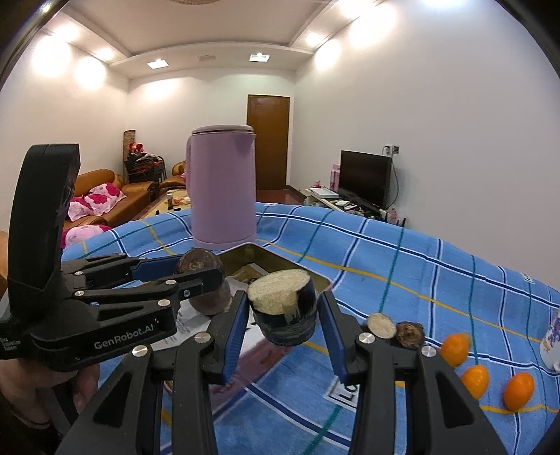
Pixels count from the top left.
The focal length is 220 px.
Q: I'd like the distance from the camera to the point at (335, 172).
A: The point at (335, 172) has a depth from the camera of 2369 mm.
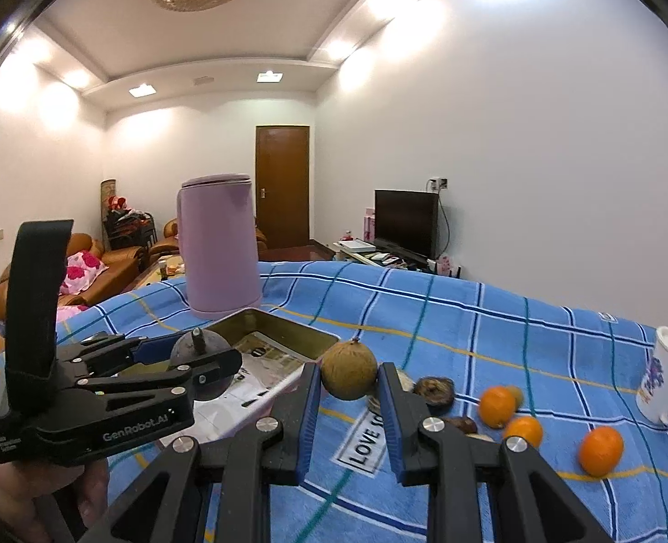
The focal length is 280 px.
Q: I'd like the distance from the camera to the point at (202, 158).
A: The point at (202, 158) has a depth from the camera of 3749 mm.
